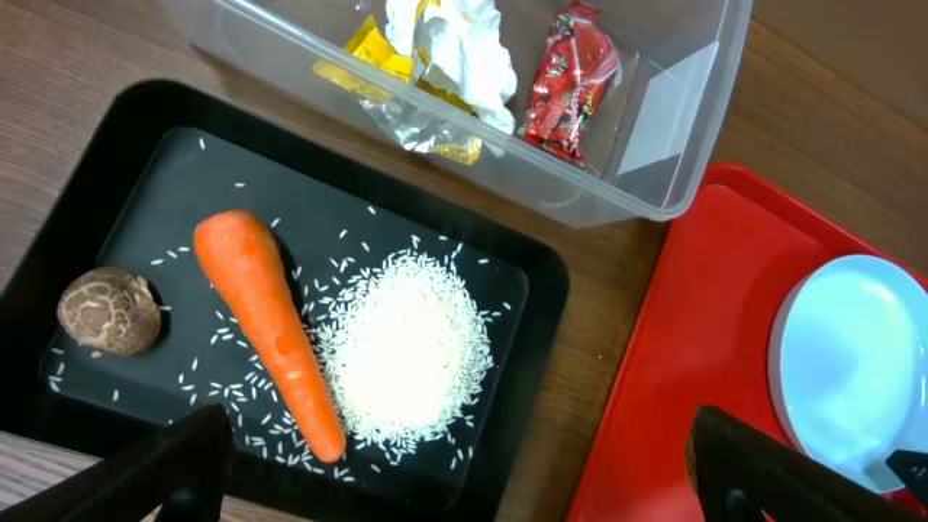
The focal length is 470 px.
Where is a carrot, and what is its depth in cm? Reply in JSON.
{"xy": [276, 334], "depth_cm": 25.3}
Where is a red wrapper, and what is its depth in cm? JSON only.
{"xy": [573, 79], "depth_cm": 32.2}
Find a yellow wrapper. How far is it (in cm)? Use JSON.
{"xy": [371, 50], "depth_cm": 29.6}
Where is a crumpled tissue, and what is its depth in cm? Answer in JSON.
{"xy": [464, 44], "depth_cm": 28.9}
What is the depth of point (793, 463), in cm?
6.9
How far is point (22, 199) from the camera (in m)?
0.255
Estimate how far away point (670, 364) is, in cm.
34.8
